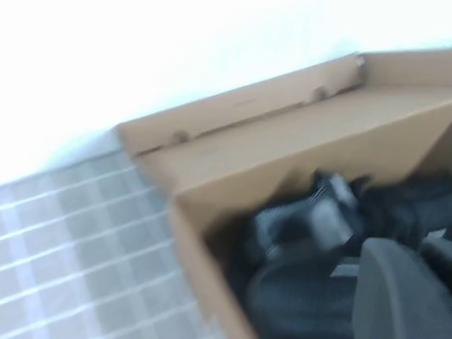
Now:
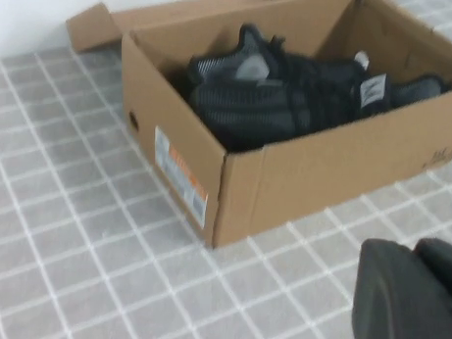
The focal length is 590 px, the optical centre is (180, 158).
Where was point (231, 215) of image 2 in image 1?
out of view
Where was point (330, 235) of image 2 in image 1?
out of view
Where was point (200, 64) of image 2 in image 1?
[263, 214]
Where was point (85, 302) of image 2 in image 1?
out of view
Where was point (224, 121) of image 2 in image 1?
[289, 331]
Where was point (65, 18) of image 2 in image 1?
[115, 123]
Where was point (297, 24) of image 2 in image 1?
[388, 146]
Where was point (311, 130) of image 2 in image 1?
out of view
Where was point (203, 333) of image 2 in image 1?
out of view
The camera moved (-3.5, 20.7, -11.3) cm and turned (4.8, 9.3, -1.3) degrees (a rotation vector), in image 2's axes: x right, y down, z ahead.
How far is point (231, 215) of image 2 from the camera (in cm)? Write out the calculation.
In image 1: out of view, so can't triangulate
Depth ~ 54.1 cm
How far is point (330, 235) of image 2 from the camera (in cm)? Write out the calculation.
In image 1: out of view, so can't triangulate
Depth ~ 59.0 cm
